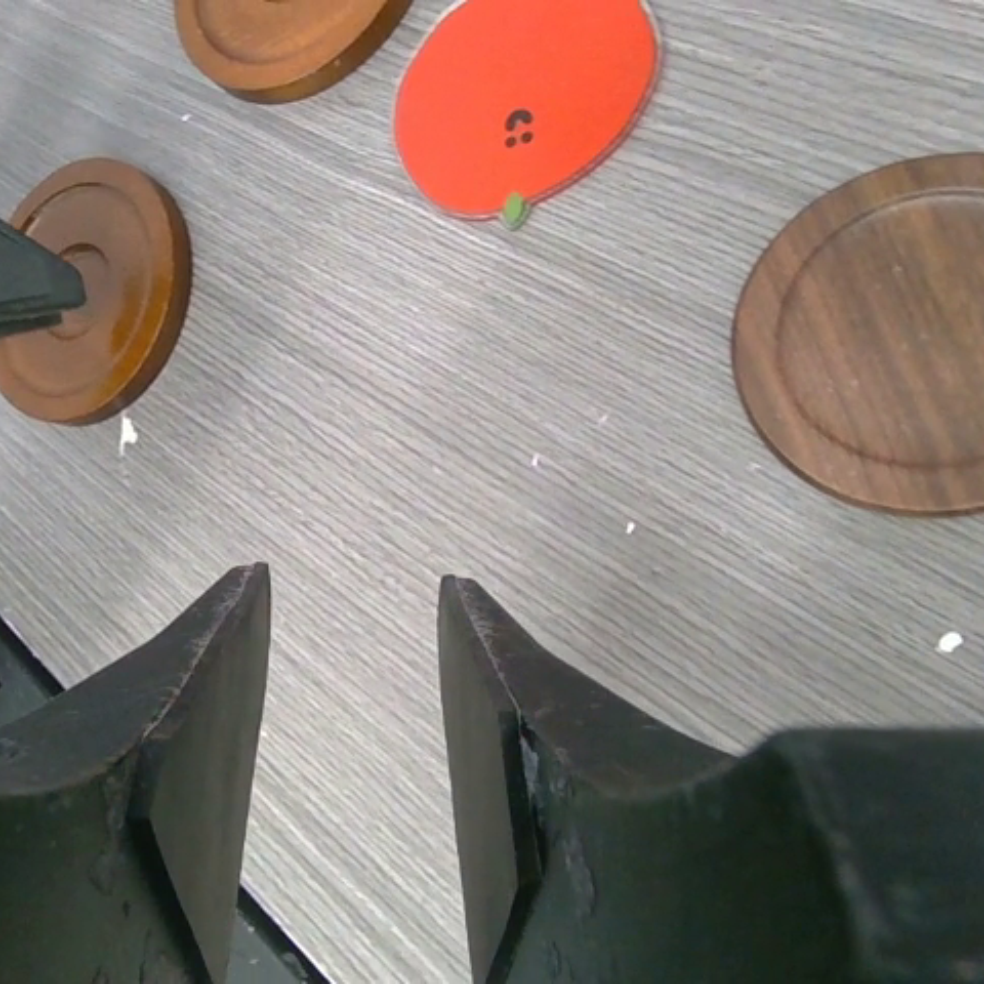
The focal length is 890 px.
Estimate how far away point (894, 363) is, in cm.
21.8
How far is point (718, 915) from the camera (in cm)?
4.1
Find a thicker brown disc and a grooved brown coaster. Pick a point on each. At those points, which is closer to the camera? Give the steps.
Thicker brown disc: at (72, 370), depth ≈ 35.4 cm
Grooved brown coaster: at (954, 316), depth ≈ 21.2 cm
Depths: 21.2 < 35.4
Closer to the camera: grooved brown coaster
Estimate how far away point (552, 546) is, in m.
0.261
